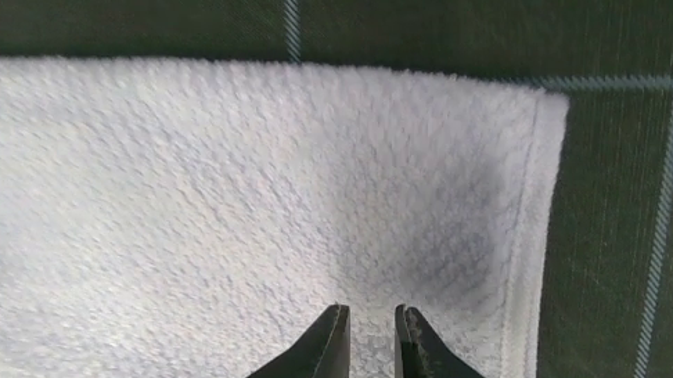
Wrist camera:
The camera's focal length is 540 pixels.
the towel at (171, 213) lateral side vs the fingertips = left
viewer distance to the towel (centimetres) = 17.2
